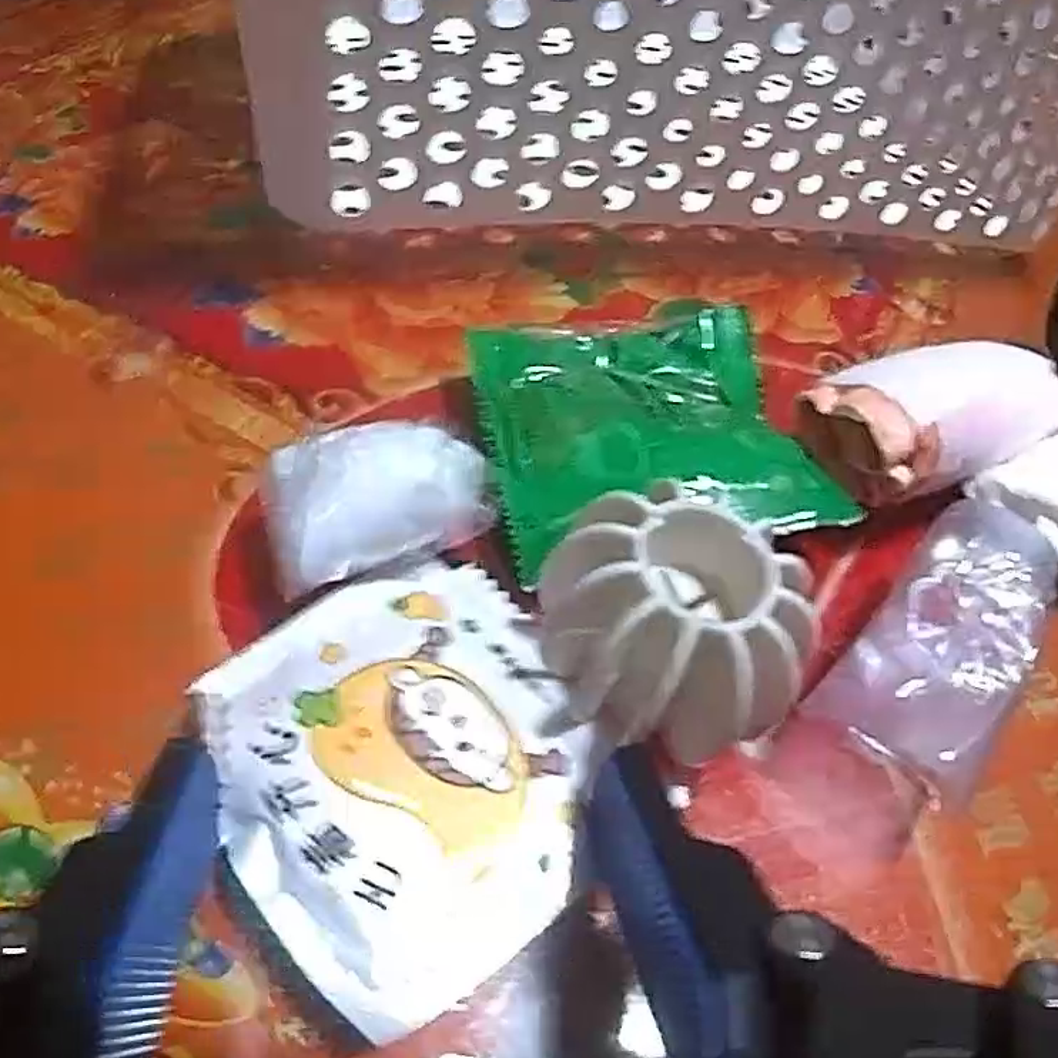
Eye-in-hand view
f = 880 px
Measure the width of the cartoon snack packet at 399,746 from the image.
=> 5.6cm
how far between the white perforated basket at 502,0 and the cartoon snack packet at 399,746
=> 15.3cm
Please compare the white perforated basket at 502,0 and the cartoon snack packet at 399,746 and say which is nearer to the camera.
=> the cartoon snack packet
